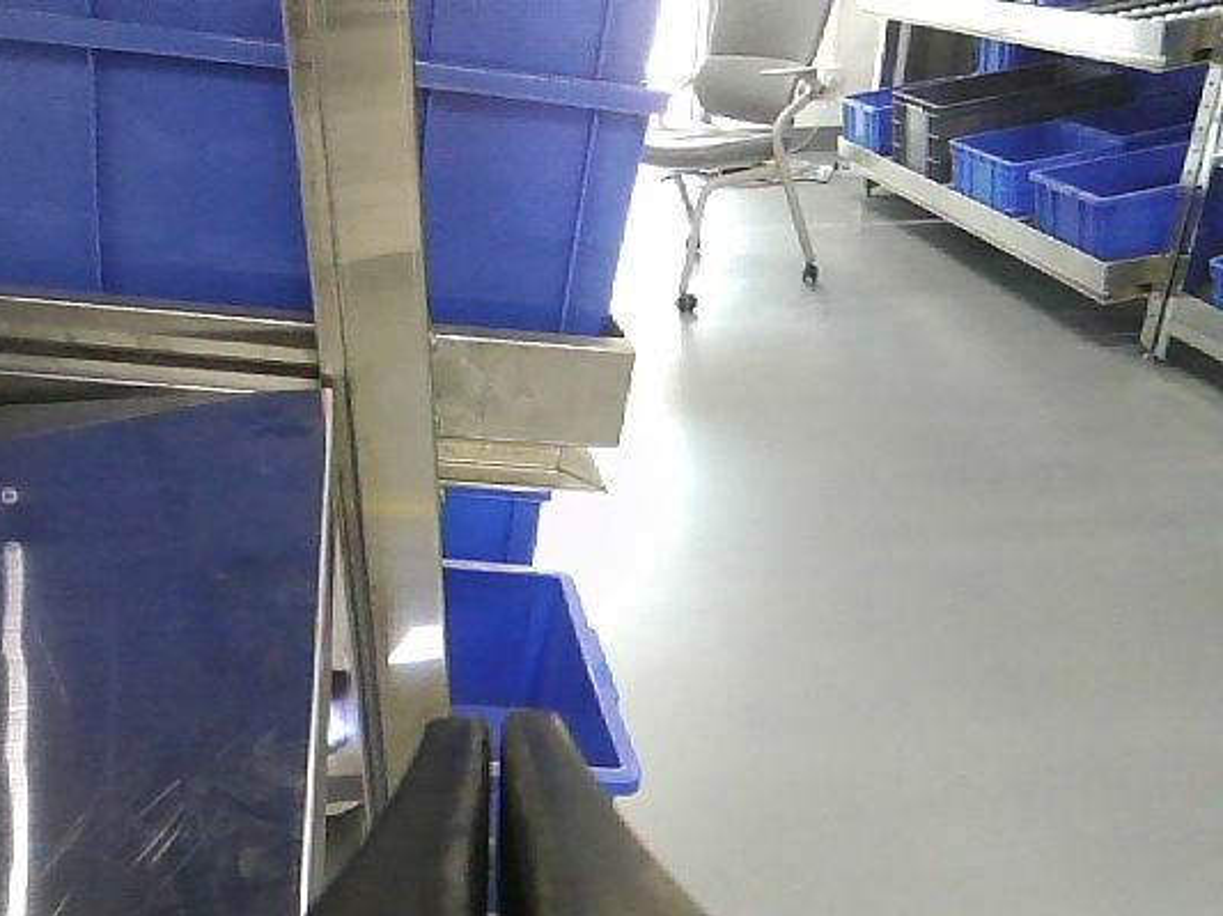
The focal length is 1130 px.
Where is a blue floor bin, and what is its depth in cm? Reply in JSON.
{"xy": [522, 641], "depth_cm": 126.1}
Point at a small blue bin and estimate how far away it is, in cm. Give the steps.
Location: (1114, 207)
Endpoints: (1035, 220), (1182, 195)
Apparent size = √((1182 - 1035)² + (220 - 195)²) = 149 px
Actual size ≈ 36.6 cm
Distance from the camera = focal length · actual size / apparent size = 1130 · 36.6 / 149 = 277.6 cm
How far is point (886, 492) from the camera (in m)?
2.198
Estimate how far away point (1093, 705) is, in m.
1.594
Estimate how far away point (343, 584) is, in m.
0.688
